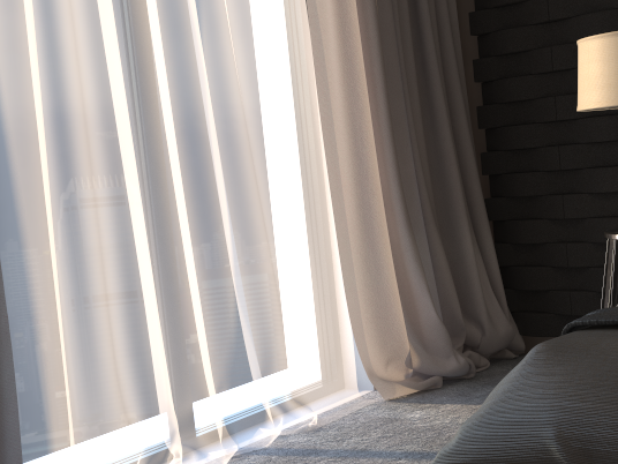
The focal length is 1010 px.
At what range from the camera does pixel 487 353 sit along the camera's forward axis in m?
4.20

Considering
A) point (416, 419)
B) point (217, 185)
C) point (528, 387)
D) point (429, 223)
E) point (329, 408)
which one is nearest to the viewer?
point (528, 387)

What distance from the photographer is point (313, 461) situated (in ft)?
10.4

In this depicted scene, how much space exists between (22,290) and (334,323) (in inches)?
55.3

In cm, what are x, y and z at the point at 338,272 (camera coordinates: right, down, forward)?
(11, 15, 380)

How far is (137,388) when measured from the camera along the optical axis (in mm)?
3001

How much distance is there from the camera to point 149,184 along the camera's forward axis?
10.1 feet

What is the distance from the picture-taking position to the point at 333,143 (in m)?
3.75

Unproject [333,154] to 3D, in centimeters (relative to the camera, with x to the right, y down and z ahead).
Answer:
(9, -29, 375)

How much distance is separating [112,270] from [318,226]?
985 millimetres

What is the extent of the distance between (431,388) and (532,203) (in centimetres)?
92

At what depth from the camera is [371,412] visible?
369 cm

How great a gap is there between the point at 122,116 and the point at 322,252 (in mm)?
1077

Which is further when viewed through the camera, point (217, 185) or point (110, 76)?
point (217, 185)

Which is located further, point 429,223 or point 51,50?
point 429,223

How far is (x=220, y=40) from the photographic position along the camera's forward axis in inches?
130

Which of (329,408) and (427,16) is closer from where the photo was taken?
(329,408)

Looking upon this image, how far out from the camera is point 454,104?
4.32 m

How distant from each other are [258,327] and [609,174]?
1.52 m

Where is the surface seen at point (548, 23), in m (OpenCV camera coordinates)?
(0.97, -0.84, 4.09)

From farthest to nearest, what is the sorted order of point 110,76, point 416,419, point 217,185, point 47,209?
point 416,419 → point 217,185 → point 110,76 → point 47,209

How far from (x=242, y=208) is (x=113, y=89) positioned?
67 centimetres

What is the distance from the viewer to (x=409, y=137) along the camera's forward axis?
4014 millimetres
